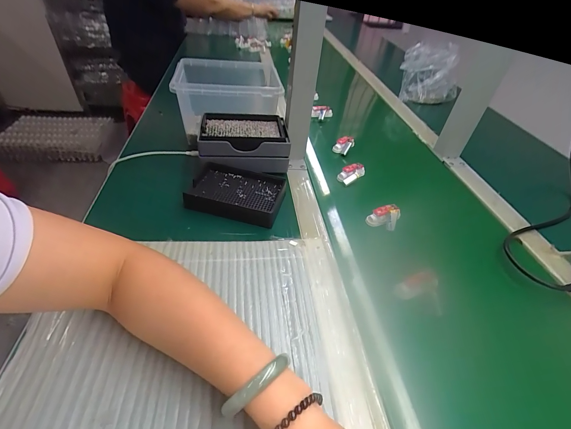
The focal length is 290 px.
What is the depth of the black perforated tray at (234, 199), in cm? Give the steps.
Opposite edges: (192, 182), (281, 204)
True span ≈ 14.4 cm
Span in pixels = √((281 − 192)² + (204 − 182)²) = 92 px
Depth = focal length × true span ÷ span in pixels = 290 × 14.4 ÷ 92 = 45.4 cm
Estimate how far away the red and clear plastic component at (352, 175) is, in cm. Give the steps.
Opposite edges: (338, 181), (363, 165)
True span ≈ 5.5 cm
Span in pixels = √((363 − 338)² + (181 − 165)²) = 30 px
Depth = focal length × true span ÷ span in pixels = 290 × 5.5 ÷ 30 = 53.2 cm
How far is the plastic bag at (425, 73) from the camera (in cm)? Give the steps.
Opposite edges: (428, 43), (428, 104)
True span ≈ 17.4 cm
Span in pixels = 104 − 43 = 61 px
Depth = focal length × true span ÷ span in pixels = 290 × 17.4 ÷ 61 = 82.7 cm
